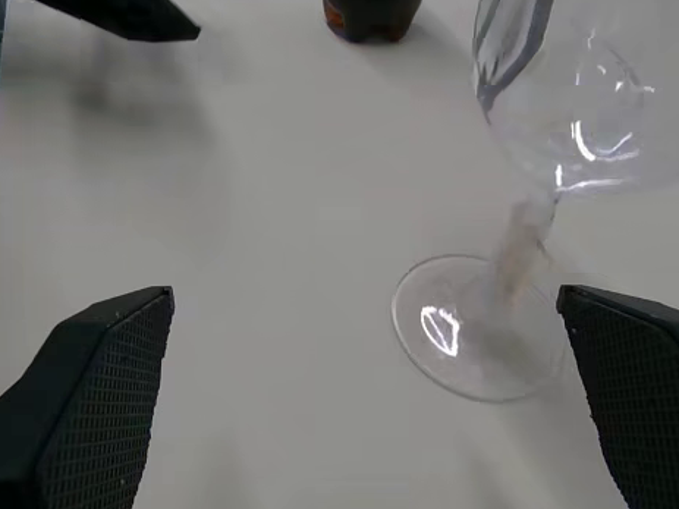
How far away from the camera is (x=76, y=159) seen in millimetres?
258

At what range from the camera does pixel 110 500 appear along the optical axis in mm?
70

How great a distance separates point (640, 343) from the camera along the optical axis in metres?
0.08

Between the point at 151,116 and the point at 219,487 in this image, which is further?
the point at 151,116

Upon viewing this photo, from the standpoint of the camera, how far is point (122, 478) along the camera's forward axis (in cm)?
7.5

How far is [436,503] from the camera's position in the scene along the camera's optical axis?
0.18 metres

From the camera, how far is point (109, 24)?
0.874 feet

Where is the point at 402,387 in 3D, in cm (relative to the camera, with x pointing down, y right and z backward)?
(4.7, 2.2, -20.3)

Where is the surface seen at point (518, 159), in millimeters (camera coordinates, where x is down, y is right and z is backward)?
(-25, 46, -152)

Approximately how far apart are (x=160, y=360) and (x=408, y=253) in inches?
6.44

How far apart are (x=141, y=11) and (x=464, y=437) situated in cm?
22.8

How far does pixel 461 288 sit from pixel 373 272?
36mm

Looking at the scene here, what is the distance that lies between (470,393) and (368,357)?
0.04 metres

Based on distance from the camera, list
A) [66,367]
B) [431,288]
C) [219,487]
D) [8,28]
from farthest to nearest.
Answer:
[8,28] → [431,288] → [219,487] → [66,367]

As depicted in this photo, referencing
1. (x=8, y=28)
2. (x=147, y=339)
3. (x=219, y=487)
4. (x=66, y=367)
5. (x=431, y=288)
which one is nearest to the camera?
(x=66, y=367)

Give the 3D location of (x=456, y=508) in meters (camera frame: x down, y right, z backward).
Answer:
(0.077, 0.036, -0.177)

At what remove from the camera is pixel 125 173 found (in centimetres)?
25.6

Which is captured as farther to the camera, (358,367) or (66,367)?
(358,367)

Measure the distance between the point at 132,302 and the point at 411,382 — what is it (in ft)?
0.45

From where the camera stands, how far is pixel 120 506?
74 mm

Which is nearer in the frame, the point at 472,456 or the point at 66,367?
the point at 66,367

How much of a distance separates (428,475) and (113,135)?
20.7 centimetres

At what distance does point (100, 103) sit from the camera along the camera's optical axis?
0.29 metres
